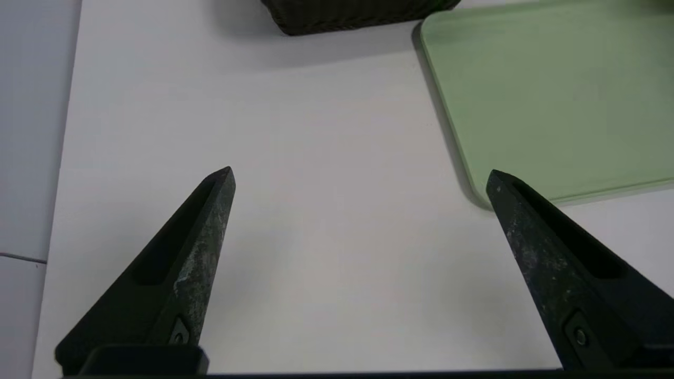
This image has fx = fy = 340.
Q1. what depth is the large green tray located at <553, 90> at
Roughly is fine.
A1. 397 millimeters, roughly.

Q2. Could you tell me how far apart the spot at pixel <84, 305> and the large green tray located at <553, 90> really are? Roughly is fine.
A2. Around 546 millimeters.

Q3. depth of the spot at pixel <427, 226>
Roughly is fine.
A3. The spot at pixel <427, 226> sits about 338 millimeters away.

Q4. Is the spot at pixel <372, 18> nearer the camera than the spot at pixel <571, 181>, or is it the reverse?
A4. The spot at pixel <571, 181>, by the look of it.

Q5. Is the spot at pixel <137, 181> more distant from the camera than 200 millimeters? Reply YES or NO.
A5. YES

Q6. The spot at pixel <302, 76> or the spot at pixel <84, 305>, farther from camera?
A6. The more distant is the spot at pixel <302, 76>.

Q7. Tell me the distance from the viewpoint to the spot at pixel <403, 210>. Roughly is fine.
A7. Estimated at 345 millimeters.

